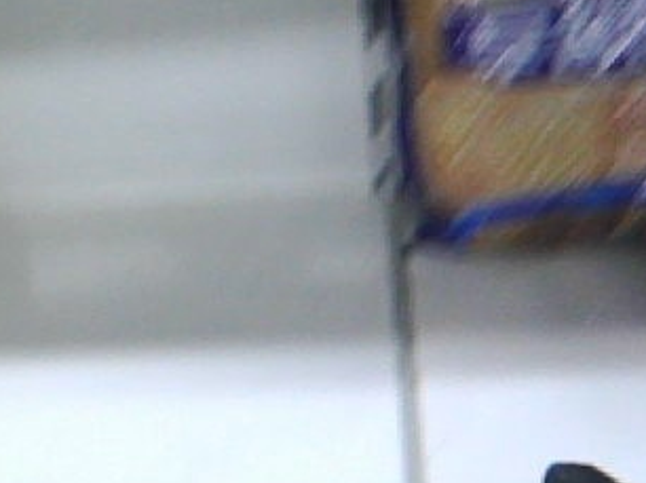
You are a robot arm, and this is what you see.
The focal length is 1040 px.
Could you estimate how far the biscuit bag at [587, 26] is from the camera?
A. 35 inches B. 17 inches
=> B
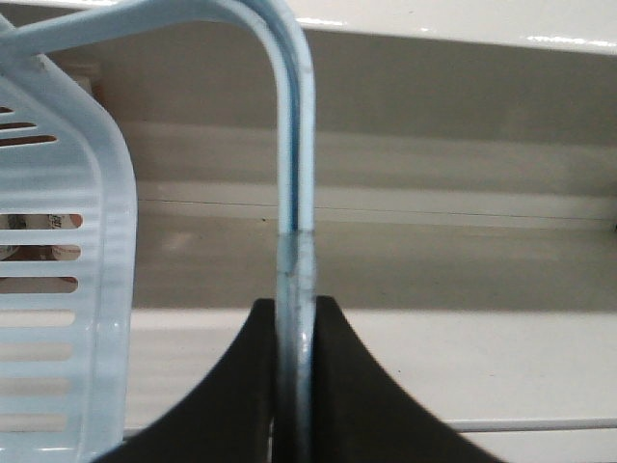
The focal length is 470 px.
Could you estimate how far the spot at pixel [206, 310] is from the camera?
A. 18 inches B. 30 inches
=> A
